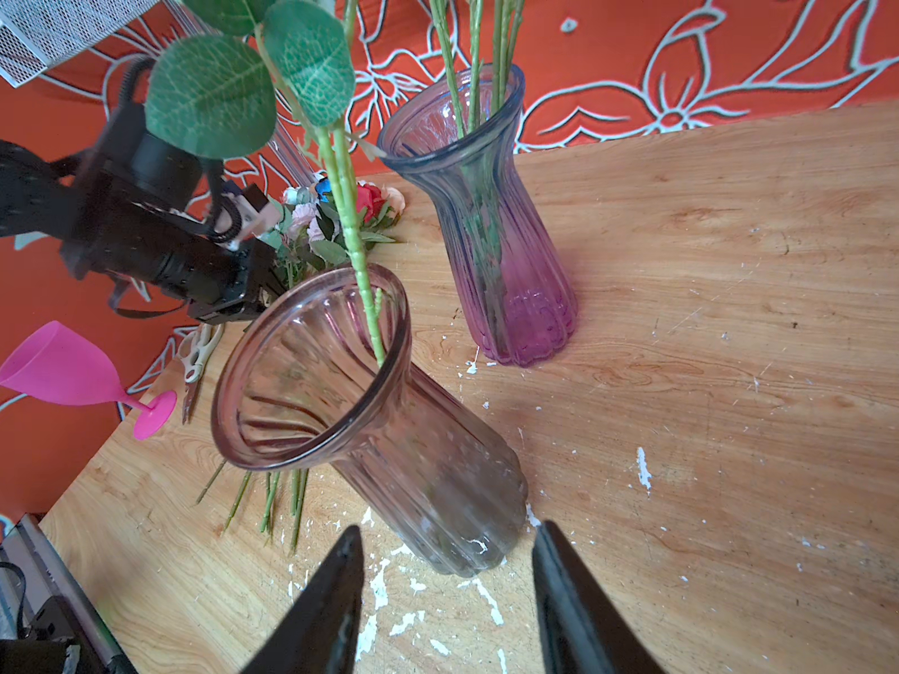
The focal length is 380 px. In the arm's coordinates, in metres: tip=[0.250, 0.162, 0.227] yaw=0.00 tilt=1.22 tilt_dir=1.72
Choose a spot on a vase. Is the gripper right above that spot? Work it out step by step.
Vase: at (514, 288)
Spot straight below the gripper: (585, 634)
Offset right in the image ~ 0.004 m
Offset up in the image ~ 0.204 m
Image right, in the arm's axes = (cos(yaw), sin(yaw)) = (cos(0.00), sin(0.00)) = (1.000, 0.000)
Image up, in the arm's axes = (-sin(yaw), cos(yaw)) = (0.000, 1.000)
Move = offset right * image right + offset up * image up = 0.004 * (1.000, 0.000) + 0.204 * (0.000, 1.000) = (0.004, 0.204) m
New position = tip + move = (0.250, 0.162) + (0.004, 0.204) = (0.254, 0.366) m
Length of the move = sqrt(0.004**2 + 0.204**2) = 0.204 m
Lined up (within 0.02 m)? 0.204 >= 0.02, so no
